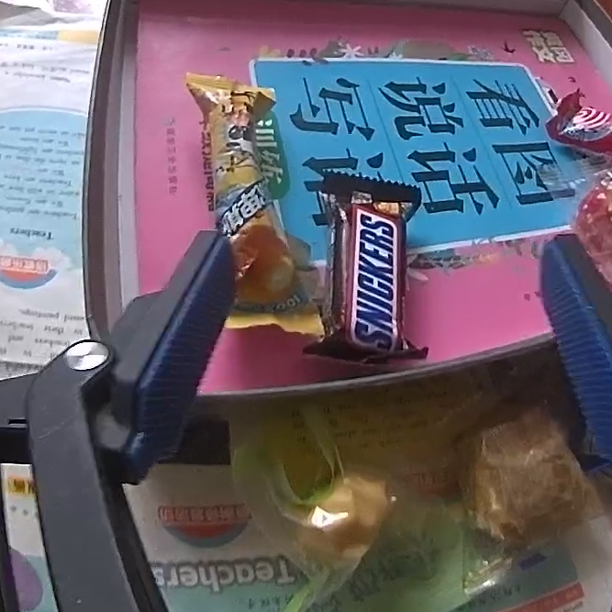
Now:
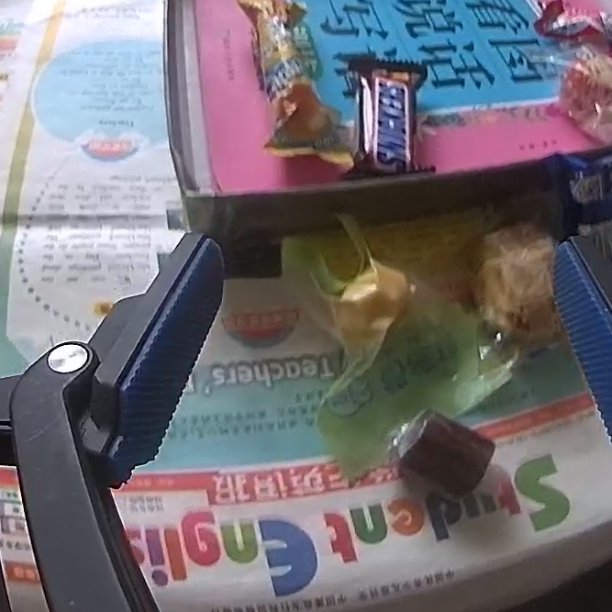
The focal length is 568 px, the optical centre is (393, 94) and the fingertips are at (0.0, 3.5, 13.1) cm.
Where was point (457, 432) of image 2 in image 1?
out of view
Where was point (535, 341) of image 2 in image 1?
[530, 550]
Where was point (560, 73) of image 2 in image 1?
[574, 194]
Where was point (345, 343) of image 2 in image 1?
[308, 557]
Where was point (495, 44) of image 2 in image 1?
[501, 150]
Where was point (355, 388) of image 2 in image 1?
[320, 604]
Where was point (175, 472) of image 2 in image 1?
out of view
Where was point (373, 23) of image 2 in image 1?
[356, 116]
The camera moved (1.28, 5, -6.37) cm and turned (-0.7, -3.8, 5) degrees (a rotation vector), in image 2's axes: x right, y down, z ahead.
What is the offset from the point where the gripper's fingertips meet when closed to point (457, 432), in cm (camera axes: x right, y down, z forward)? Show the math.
Match in image 1: out of view, so can't triangulate
Depth by eye ≈ 16.9 cm
Right of the camera ≈ 2.2 cm
Down from the camera ≈ 11.6 cm
From the fingertips = (right, down, depth) − fingertips = (2.2, 11.6, 16.9) − (0.0, 3.5, 13.1) = (2.2, 8.1, 3.8) cm
Is that point where the fingertips would close? no
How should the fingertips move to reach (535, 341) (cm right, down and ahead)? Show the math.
Match in image 1: (530, 550)
Lens distortion: too large to triangulate
Depth by eye ≈ 20.3 cm
Right of the camera ≈ 5.6 cm
Down from the camera ≈ 9.7 cm
From the fingertips = (right, down, depth) − fingertips = (5.6, 9.7, 20.3) − (0.0, 3.5, 13.1) = (5.6, 6.2, 7.2) cm
Is that point where the fingertips would close? no
